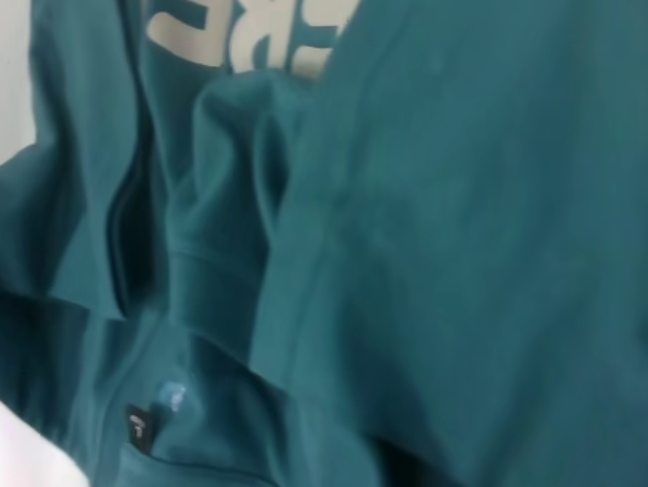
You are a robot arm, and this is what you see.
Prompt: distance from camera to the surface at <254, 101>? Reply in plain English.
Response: Along the camera's viewing axis, the surface at <254, 101> is 28.7 cm out.

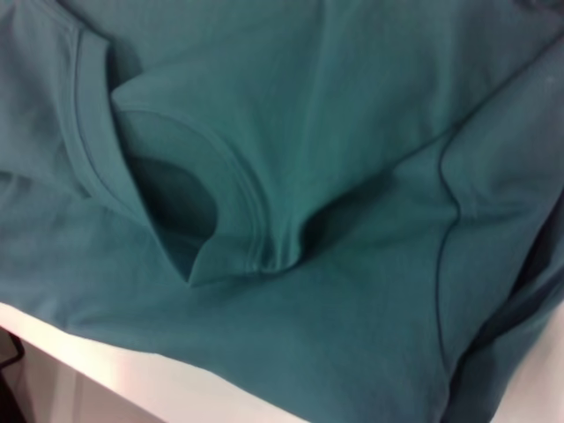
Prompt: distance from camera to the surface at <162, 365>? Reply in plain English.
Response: Along the camera's viewing axis, the surface at <162, 365> is 29.1 cm out.

